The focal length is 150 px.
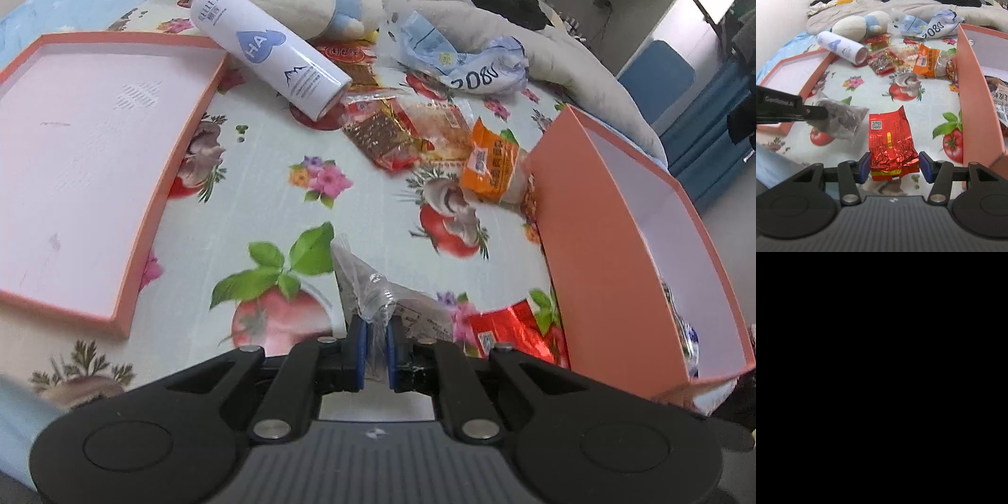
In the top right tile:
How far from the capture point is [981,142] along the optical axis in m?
0.135

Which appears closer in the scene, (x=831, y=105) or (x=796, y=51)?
(x=831, y=105)

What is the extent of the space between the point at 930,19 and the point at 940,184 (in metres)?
0.660

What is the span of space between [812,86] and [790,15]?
1625mm

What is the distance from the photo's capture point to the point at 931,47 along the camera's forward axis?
411 millimetres

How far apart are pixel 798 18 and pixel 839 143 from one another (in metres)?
1.894

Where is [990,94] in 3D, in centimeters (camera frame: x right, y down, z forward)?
(11.0, -3.2, 12.1)

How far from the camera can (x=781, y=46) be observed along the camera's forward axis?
118.7 cm

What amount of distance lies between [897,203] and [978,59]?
1.408 ft

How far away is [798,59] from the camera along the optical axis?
519mm

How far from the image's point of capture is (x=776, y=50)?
3.739 ft

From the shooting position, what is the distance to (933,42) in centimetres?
42.6

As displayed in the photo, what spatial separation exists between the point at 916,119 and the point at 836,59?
36.5 cm

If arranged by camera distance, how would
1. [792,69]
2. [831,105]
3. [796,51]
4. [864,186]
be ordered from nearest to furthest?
[831,105]
[864,186]
[792,69]
[796,51]

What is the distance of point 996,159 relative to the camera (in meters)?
0.094

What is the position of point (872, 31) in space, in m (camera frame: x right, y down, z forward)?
(-0.041, -0.338, 0.461)

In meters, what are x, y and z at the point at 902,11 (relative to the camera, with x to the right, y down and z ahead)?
(0.075, -0.476, 0.487)

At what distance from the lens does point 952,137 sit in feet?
0.763

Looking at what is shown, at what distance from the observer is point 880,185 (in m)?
0.209

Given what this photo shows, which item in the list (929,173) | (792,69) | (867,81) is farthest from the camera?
(792,69)

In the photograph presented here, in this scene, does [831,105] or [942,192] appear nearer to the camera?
[942,192]

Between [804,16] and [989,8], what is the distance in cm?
195.7

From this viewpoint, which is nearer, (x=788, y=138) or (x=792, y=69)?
(x=788, y=138)
